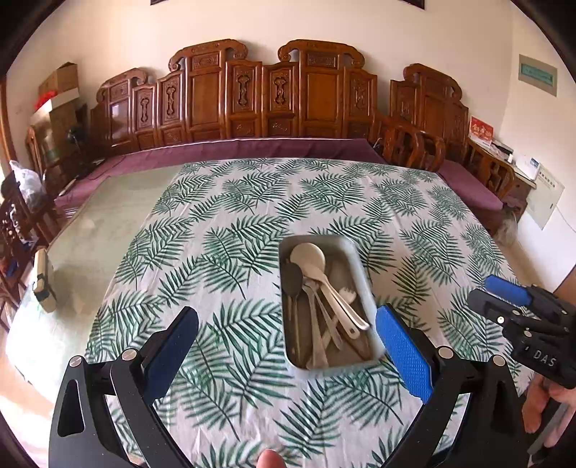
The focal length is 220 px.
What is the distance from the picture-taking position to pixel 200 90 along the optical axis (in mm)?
1049

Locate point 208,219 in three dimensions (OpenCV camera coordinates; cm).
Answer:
(-17.4, -5.7, 46.7)

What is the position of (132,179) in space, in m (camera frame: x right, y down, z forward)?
(-0.564, -0.240, 0.637)

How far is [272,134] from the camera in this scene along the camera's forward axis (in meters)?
1.22

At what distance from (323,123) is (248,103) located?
0.47 metres

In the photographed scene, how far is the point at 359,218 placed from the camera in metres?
0.48

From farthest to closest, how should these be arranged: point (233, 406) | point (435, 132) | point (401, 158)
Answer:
1. point (435, 132)
2. point (401, 158)
3. point (233, 406)

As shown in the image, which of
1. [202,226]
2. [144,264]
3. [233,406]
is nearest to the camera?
[233,406]

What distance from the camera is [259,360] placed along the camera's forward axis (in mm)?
263

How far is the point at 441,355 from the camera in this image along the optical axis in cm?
6.5

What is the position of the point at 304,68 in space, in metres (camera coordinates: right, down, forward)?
(0.099, -1.042, 1.000)

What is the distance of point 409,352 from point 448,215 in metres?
0.62

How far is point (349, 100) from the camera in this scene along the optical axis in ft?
3.61

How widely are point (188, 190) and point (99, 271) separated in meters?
0.33

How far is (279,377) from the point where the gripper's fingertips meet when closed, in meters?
0.18

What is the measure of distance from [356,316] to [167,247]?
0.37 metres

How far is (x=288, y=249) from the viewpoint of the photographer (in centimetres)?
36.2

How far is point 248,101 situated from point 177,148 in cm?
51.2

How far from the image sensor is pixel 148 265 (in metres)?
0.37

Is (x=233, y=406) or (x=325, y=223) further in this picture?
(x=325, y=223)

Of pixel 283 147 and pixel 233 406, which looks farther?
pixel 283 147

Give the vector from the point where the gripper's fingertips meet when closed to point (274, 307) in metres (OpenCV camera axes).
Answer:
(-0.019, 0.059, 0.191)

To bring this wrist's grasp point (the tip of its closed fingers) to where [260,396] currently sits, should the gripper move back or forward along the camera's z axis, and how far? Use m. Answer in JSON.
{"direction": "forward", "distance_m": 0.096}

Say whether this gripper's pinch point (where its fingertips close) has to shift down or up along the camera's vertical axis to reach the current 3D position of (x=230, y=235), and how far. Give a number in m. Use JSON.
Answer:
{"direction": "up", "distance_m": 0.053}

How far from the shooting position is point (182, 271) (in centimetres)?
36.2

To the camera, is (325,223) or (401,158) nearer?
(325,223)

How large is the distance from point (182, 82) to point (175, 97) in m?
0.11
